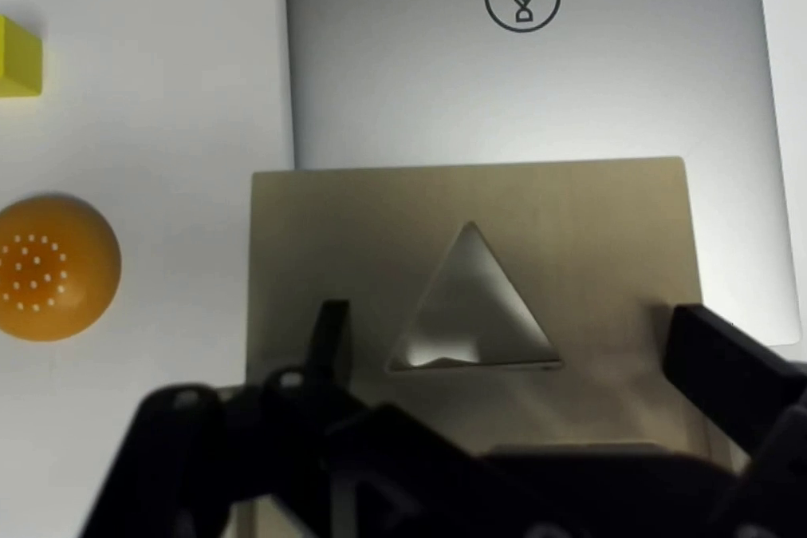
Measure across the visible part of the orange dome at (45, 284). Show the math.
Real size ≈ 6.8 cm
Edges: (45, 195), (45, 340)
Size in pixels = 340 - 195 = 145 px
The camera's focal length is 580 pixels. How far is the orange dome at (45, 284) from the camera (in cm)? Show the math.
Depth = focal length * real size / size in pixels = 580 * 6.8 / 145 = 27.2 cm
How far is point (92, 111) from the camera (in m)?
0.288
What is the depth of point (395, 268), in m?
0.163
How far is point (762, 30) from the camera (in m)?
0.274
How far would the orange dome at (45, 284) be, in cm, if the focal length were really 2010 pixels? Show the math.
Depth = focal length * real size / size in pixels = 2010 * 6.8 / 145 = 94.3 cm
